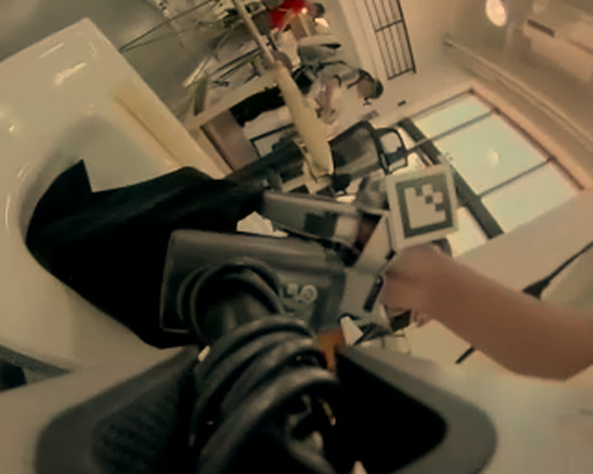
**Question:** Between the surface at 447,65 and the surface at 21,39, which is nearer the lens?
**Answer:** Pretty sure it's the surface at 21,39.

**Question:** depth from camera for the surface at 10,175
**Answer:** Depth: 15.1 cm.

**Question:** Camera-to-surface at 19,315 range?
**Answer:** I'd say 13.4 cm.

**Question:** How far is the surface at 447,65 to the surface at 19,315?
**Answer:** Around 799.1 cm, point to point.

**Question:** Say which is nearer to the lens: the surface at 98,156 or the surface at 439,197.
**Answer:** The nearer one is the surface at 439,197.

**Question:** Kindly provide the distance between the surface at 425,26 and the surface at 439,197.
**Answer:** Somewhere around 759.7 cm.

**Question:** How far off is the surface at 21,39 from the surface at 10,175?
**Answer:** Roughly 103.5 cm in a straight line.

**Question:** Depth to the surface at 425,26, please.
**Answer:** I'd estimate 532.2 cm.

